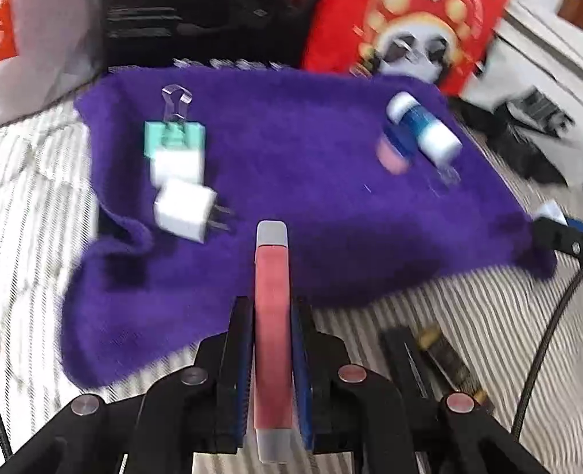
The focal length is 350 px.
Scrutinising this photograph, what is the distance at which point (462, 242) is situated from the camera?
274mm

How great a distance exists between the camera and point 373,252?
0.799ft

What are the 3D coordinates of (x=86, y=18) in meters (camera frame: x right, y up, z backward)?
(-0.181, 0.194, -0.229)

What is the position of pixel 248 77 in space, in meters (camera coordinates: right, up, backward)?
(-0.037, 0.140, -0.286)

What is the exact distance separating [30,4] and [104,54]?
113mm

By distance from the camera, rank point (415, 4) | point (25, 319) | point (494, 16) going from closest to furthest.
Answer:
1. point (25, 319)
2. point (415, 4)
3. point (494, 16)

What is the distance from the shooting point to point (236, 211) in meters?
0.234

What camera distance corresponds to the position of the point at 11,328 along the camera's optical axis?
151 millimetres

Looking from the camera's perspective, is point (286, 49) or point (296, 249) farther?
point (286, 49)

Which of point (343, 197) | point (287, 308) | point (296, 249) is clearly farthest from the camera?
point (343, 197)

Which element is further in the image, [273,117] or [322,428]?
[273,117]

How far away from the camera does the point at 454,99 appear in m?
0.393

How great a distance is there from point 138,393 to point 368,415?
0.457ft

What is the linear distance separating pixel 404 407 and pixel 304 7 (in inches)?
13.36

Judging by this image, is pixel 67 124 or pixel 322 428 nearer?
pixel 322 428

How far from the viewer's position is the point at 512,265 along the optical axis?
0.903 feet

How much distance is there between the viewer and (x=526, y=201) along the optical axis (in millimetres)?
354

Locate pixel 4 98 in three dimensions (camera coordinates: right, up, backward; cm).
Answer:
(-23.6, 11.1, -20.1)

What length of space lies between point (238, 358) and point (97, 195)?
140 mm

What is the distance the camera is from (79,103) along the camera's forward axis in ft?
0.752

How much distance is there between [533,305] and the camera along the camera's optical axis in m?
0.259

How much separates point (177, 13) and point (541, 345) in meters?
0.432

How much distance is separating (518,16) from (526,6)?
24 mm
